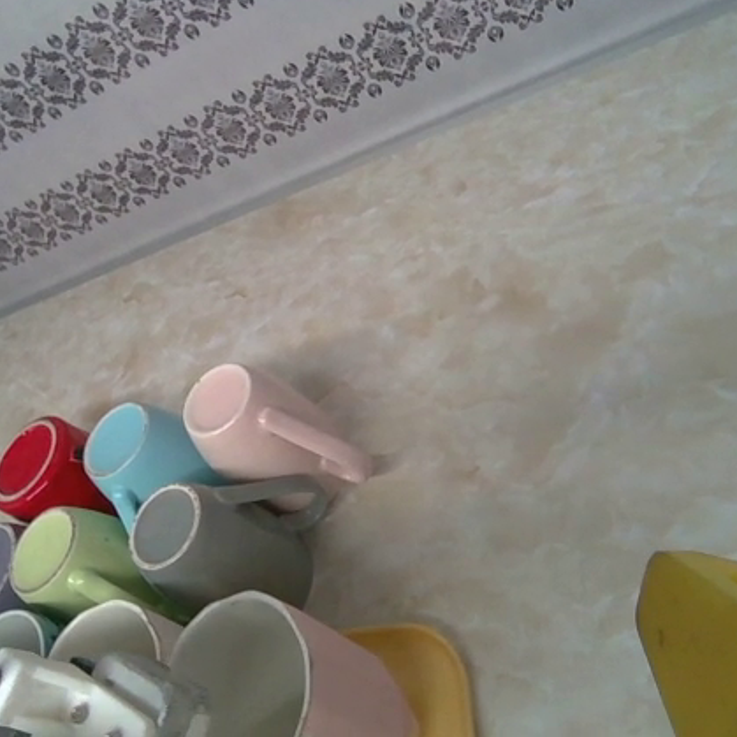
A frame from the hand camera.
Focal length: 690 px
From the camera's view, does putting your hand on the left side of the pale pink mug at 254,428 and pushing move the pale pink mug at 254,428 toward the light blue mug at 141,451?
Answer:
No
Which is nearer to bumping into the top border of the picture: the grey mug at 208,546 or the pale pink mug at 254,428?
Answer:
The pale pink mug
Would the pale pink mug at 254,428 be right of centre in a horizontally flipped copy of this image?
Answer:
Yes
With y pointing up, when moving the mouse from the grey mug at 208,546 to the pale pink mug at 254,428, is the vertical offset positive or negative?
Answer:
Positive
